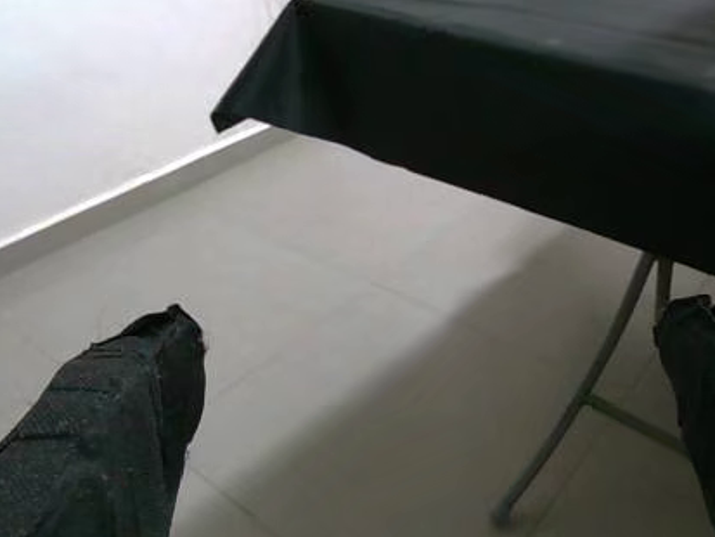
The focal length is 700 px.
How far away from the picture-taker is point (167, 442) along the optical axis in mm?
88

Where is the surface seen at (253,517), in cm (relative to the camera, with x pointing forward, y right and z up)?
(94.0, -13.7, -33.0)

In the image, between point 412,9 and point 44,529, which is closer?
point 44,529

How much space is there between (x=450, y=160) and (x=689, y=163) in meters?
0.16

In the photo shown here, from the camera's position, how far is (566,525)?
2.966ft

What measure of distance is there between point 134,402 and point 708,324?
72mm

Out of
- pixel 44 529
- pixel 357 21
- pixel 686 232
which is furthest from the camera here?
pixel 357 21

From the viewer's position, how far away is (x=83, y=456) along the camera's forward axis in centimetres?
6.8

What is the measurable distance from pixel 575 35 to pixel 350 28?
16.5 centimetres

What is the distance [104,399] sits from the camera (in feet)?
0.25

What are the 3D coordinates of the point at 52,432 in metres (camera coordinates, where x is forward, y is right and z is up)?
(0.071, -0.030, -0.016)

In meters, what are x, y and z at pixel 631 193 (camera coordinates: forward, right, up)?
(0.405, 0.160, 0.044)

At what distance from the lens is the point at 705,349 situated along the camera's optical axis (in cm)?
9.0

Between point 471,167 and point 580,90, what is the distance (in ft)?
0.30

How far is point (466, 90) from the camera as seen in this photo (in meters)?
0.47

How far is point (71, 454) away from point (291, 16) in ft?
1.78

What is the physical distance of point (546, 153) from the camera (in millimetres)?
438

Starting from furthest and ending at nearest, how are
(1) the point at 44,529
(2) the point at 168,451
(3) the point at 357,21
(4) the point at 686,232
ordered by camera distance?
(3) the point at 357,21
(4) the point at 686,232
(2) the point at 168,451
(1) the point at 44,529

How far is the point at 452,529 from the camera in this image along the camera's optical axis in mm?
910

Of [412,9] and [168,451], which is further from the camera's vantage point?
[412,9]

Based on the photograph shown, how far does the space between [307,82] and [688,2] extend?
0.30 metres

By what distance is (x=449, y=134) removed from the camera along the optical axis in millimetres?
487
